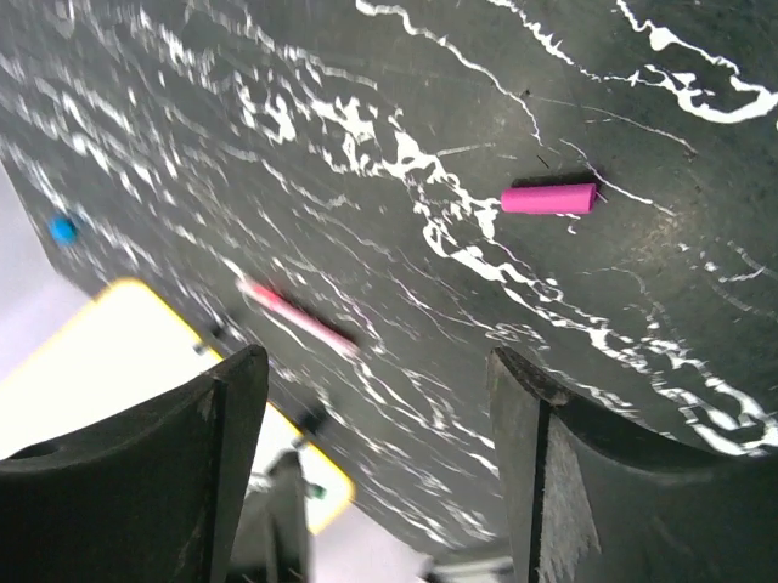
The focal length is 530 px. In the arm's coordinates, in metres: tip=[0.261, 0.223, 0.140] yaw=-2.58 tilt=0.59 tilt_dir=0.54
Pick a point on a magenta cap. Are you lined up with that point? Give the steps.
Magenta cap: at (568, 199)
Going straight down, the gripper lands at: (549, 148)
Gap right in the picture ≈ 0.015 m
Gap up in the picture ≈ -0.013 m
Picture right, in the arm's axes = (cos(yaw), sin(yaw)) = (cos(-2.58), sin(-2.58)) = (-0.846, -0.533)
Picture up, in the arm's axes = (-sin(yaw), cos(yaw)) = (0.533, -0.846)
Move = gap right * picture right + gap up * picture up = 0.015 * (-0.846, -0.533) + (-0.013) * (0.533, -0.846) = (-0.020, 0.003) m
Target = tip + move = (0.261, 0.223) + (-0.020, 0.003) = (0.241, 0.226) m
Distance to move = sqrt((-0.020)^2 + 0.003^2) = 0.02022 m
Lined up (within 0.02 m)? 0.02022 >= 0.02, so no
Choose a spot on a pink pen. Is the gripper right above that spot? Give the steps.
Pink pen: at (253, 290)
Going straight down, the gripper lands at: (549, 148)
Gap right in the picture ≈ -0.215 m
Gap up in the picture ≈ -0.212 m
Picture right, in the arm's axes = (cos(yaw), sin(yaw)) = (cos(-2.58), sin(-2.58)) = (-0.846, -0.533)
Picture up, in the arm's axes = (-sin(yaw), cos(yaw)) = (0.533, -0.846)
Move = gap right * picture right + gap up * picture up = -0.215 * (-0.846, -0.533) + (-0.212) * (0.533, -0.846) = (0.069, 0.294) m
Target = tip + move = (0.261, 0.223) + (0.069, 0.294) = (0.330, 0.517) m
Distance to move = sqrt(0.069^2 + 0.294^2) = 0.302 m
Lined up (within 0.02 m)? 0.302 >= 0.02, so no
